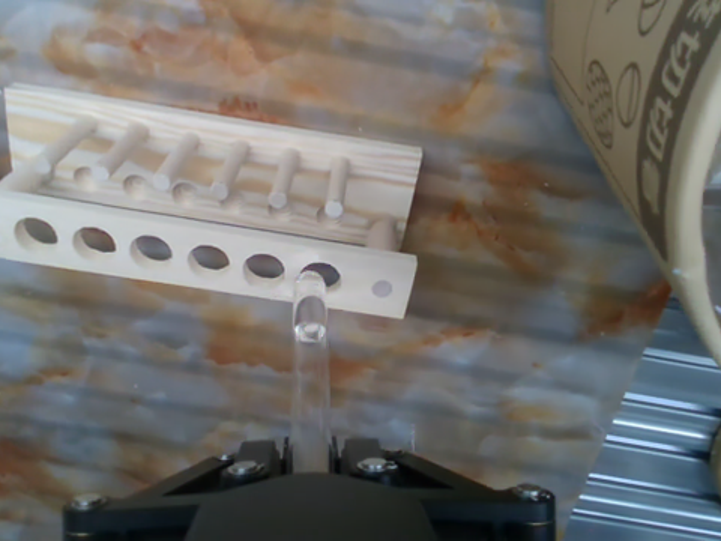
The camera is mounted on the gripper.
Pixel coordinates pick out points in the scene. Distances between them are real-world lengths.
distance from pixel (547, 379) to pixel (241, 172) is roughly 256 millimetres
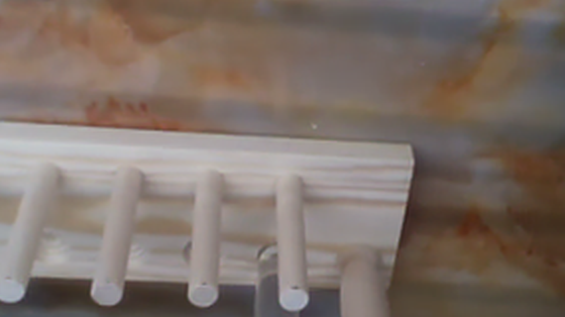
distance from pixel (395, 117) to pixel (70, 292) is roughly 152 millimetres
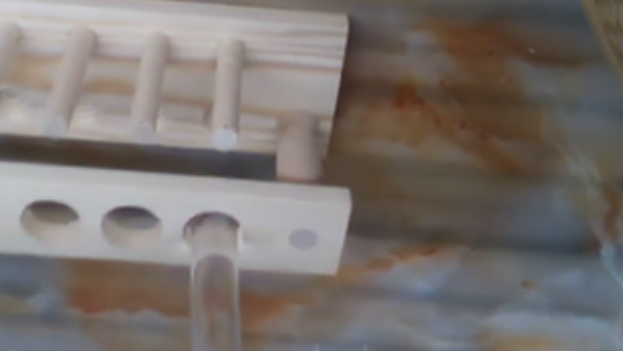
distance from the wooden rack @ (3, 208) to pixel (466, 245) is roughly 225 millimetres
